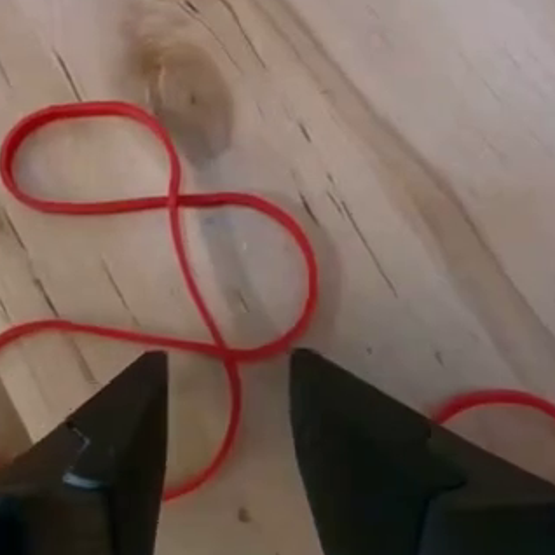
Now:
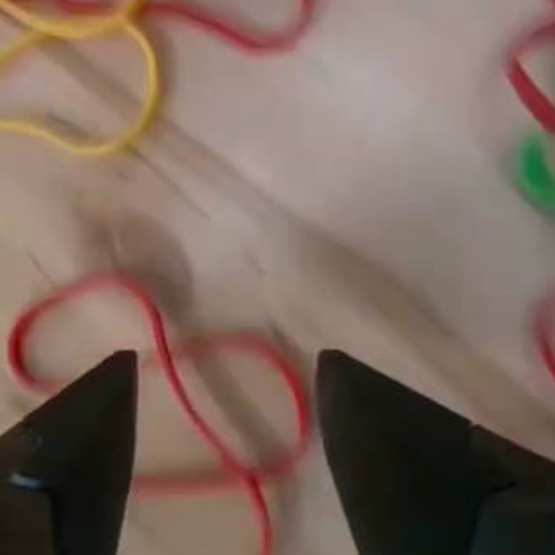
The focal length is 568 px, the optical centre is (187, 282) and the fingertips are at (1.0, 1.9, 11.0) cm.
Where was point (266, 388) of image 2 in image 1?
[276, 265]
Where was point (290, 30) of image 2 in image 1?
out of view
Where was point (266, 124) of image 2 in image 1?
out of view
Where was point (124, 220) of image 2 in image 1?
[178, 54]
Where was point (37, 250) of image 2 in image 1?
[69, 58]
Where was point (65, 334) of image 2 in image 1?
[70, 153]
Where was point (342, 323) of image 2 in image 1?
[381, 215]
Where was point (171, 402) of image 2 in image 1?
[168, 258]
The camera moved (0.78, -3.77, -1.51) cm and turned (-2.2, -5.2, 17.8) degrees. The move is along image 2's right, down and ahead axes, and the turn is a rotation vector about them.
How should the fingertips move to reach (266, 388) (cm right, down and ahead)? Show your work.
Same point in image 1: (276, 265)
Lens distortion: small
Corrected for the turn = (276, 265) rotated by (2.2, 5.2, -17.8) degrees = (316, 208)
Shift in y = 208 - 388 = -180 px
Pixels from centre = 208 - 282 = -74 px
Depth = (focal length * move down - pixels from centre * move ahead) / shift = (568 * (-3.77) - (-74) * (-1.51)) / (-180) = (-2141.36 - 111.74) / (-180) = -2253.1 / (-180) = 12.5 cm
Right of the camera = (x - centre x) * depth / focal length = (266 - 187) * 12.5 / 568 = 1.7 cm
Down from the camera = (y - centre y) * depth / focal length = (388 - 282) * 12.5 / 568 = 2.3 cm
From the fingertips = (right, down, depth) - fingertips = (1.7, 2.3, 12.5) - (1.0, 1.9, 11.0) = (0.7, 0.4, 1.5) cm
Would the fingertips close on that exact spot? maybe
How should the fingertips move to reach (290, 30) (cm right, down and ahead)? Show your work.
Same point in image 1: out of view, so can't triangulate
Depth by eye ≈ 12.6 cm
Right of the camera = (x - centre x) * depth / focal length = (290 - 187) * 12.6 / 568 = 2.3 cm
Down from the camera = (y - centre y) * depth / focal length = (30 - 282) * 12.6 / 568 = -5.6 cm
From the fingertips = (right, down, depth) - fingertips = (2.3, -5.6, 12.6) - (1.0, 1.9, 11.0) = (1.3, -7.5, 1.6) cm
Would the fingertips close on that exact spot? no
